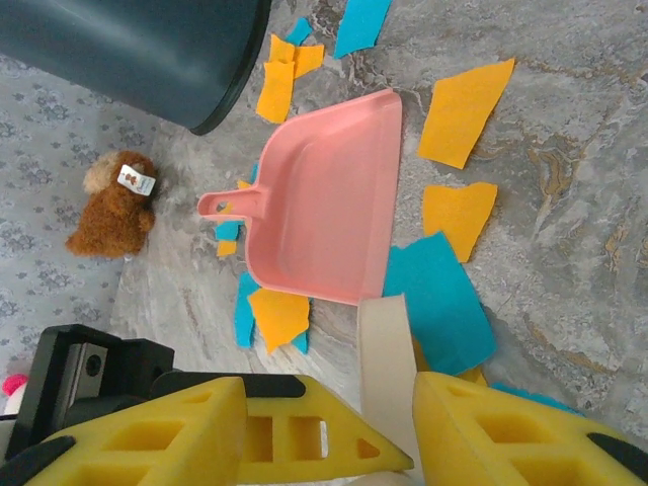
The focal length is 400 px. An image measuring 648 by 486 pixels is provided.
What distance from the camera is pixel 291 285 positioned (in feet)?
1.02

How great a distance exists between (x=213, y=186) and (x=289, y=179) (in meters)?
0.17

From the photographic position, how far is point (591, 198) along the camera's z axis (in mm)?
171

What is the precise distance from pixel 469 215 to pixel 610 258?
0.07 metres

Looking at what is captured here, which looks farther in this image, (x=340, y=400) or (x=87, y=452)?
(x=340, y=400)

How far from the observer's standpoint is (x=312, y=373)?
284 mm

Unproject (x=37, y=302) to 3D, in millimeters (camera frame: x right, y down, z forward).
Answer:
(-498, 102, 678)

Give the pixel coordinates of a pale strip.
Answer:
[385, 365]

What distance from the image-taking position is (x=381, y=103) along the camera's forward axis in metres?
0.27

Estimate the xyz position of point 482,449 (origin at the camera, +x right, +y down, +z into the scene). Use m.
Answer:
(0.024, 0.032, 0.060)

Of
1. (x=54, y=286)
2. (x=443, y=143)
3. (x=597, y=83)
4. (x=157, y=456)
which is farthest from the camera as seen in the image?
(x=54, y=286)

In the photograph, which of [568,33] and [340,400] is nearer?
[340,400]

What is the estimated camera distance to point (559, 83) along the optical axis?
191 millimetres

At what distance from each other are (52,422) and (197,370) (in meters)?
0.32

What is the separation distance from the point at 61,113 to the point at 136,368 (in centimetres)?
71.7

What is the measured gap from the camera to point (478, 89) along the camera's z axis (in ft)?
0.74

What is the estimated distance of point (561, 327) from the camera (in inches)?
6.69

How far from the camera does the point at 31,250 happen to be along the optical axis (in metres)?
0.67
